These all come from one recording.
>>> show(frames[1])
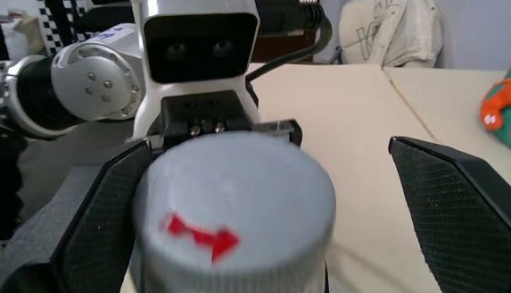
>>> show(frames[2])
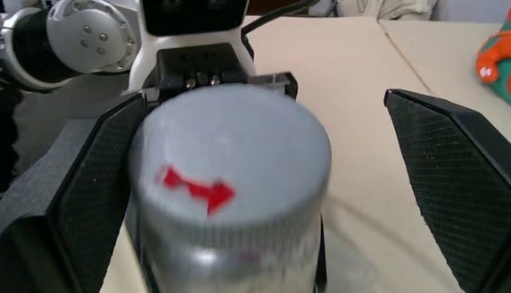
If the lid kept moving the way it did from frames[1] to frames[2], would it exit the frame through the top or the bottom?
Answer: The top
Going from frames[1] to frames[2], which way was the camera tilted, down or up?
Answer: Down
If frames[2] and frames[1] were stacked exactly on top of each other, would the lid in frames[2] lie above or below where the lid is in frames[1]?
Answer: Above
